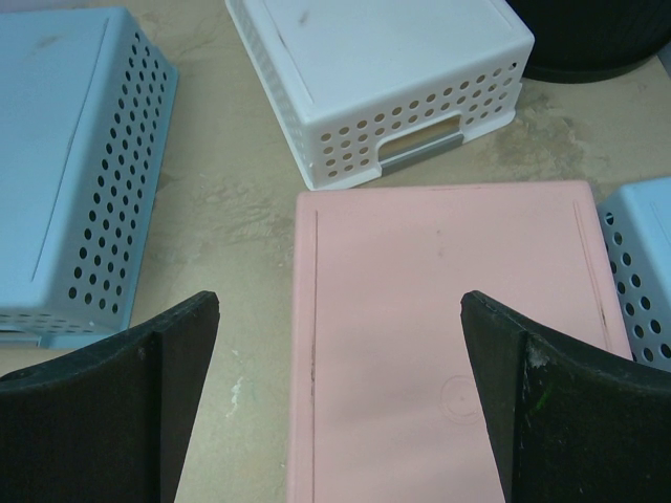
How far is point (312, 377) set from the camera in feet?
0.76

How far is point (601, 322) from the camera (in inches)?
9.06

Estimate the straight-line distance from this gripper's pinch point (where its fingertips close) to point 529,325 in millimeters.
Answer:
66

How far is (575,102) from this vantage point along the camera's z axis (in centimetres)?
38.2

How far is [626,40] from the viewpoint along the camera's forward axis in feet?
1.18

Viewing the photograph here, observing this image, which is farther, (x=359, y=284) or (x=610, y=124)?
(x=610, y=124)

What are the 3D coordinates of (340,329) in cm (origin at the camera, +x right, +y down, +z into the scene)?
(-0.1, 4.2, 23.8)

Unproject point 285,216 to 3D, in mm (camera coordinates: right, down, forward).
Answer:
(-50, -36, 361)

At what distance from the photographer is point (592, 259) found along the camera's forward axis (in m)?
0.24

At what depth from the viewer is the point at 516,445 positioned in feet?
0.34

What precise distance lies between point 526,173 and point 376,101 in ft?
0.51

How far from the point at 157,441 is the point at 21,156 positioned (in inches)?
11.80

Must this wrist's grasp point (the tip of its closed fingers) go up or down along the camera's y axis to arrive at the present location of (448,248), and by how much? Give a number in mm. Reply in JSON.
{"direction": "up", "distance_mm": 21}

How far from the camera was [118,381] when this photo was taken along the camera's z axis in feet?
0.28

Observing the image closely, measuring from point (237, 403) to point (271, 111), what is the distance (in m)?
0.27

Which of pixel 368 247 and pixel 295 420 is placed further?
pixel 368 247

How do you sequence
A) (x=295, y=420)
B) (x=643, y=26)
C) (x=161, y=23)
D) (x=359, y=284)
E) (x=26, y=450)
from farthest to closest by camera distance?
(x=161, y=23) > (x=643, y=26) > (x=359, y=284) > (x=295, y=420) > (x=26, y=450)

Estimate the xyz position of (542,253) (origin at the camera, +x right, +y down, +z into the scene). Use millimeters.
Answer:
(120, -2, 246)

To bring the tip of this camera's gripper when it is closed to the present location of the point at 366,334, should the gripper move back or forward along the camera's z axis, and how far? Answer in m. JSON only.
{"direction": "forward", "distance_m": 0.086}

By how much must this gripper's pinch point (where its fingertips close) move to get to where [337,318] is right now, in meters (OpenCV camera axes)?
(-0.002, 0.020, 0.091)

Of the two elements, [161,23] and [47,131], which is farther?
[161,23]

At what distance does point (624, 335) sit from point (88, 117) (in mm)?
389

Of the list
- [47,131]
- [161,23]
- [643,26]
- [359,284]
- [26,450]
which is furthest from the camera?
[161,23]

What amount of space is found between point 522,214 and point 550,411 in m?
0.19

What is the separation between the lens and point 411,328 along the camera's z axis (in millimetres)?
235

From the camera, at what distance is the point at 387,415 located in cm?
22.0

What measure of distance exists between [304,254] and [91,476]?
186 millimetres
